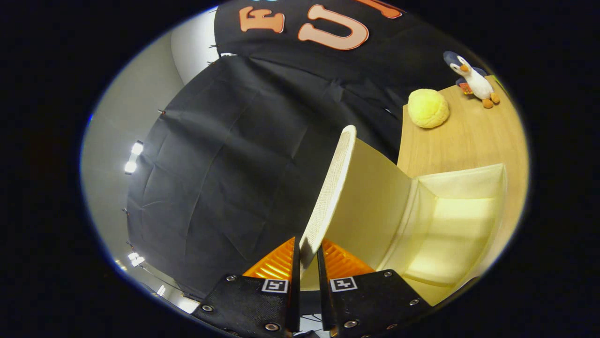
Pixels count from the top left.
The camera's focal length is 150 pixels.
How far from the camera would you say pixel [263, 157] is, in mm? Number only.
702

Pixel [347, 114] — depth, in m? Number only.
0.840

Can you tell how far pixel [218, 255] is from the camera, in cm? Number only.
57.3

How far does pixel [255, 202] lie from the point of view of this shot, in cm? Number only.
66.8

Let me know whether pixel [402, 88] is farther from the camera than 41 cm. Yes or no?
yes

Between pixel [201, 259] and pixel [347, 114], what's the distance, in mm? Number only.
1247

